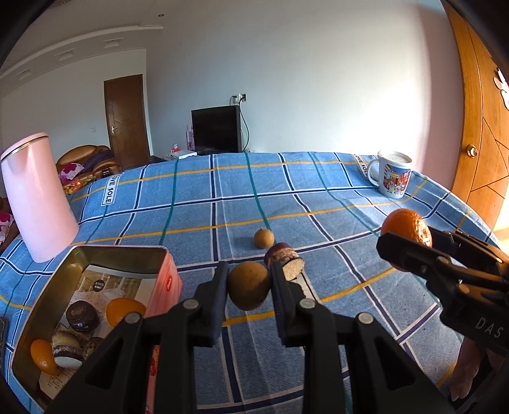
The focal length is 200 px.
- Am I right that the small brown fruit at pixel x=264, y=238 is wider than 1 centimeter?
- yes
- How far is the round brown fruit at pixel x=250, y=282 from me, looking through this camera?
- approx. 10.1 centimeters
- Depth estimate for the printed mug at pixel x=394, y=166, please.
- approx. 32.5 centimeters
